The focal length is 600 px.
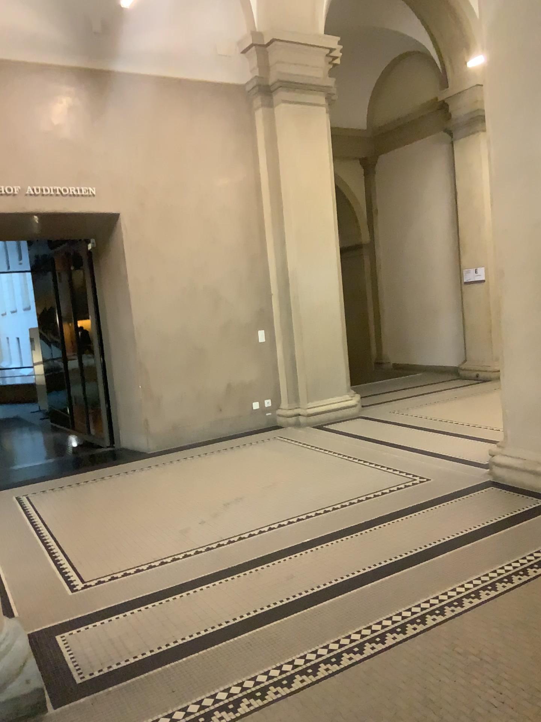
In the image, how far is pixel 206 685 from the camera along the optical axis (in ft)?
8.13

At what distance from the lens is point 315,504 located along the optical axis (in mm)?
4543

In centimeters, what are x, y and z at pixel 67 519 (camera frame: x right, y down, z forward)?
(-156, 128, 465)

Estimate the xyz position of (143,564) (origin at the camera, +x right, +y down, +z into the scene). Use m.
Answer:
(-0.78, 1.31, 3.75)

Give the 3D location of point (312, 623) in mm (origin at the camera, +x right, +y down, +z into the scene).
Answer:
(208, 1291, 2875)

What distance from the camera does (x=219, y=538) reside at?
4.05 metres

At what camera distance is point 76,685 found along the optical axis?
2529 mm

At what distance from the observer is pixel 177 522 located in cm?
444

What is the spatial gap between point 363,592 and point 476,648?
0.69 meters

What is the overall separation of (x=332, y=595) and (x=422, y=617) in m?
0.49

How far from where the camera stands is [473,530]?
3.75 metres

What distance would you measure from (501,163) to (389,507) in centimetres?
267

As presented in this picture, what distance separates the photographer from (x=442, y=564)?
335 centimetres

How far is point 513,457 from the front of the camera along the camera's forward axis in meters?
4.58

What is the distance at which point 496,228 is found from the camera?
15.2ft

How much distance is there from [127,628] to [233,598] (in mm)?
569
